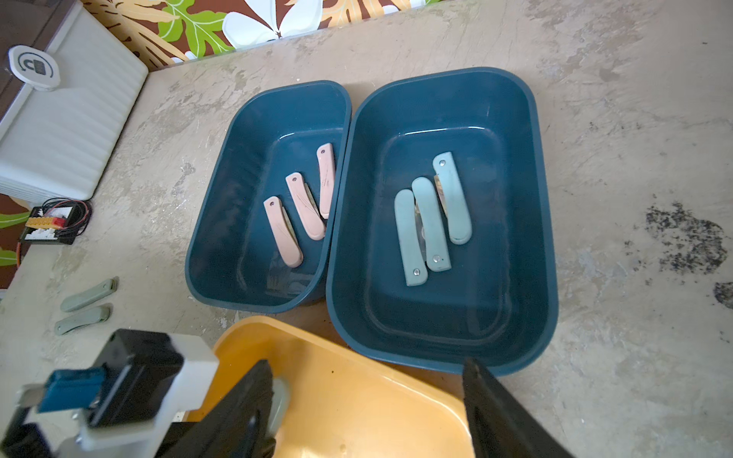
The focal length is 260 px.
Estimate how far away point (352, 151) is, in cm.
25.6
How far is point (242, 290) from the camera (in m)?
0.306
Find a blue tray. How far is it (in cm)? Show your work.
Position in the image: (482, 310)
Edges: (421, 76), (449, 372)
Apparent size = √((449 − 421)² + (372 − 76)²) = 297 px
Physical size ≈ 24.6 cm
Depth = focal length × physical size / apparent size = 260 × 24.6 / 297 = 21.5 cm
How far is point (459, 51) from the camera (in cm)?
34.1
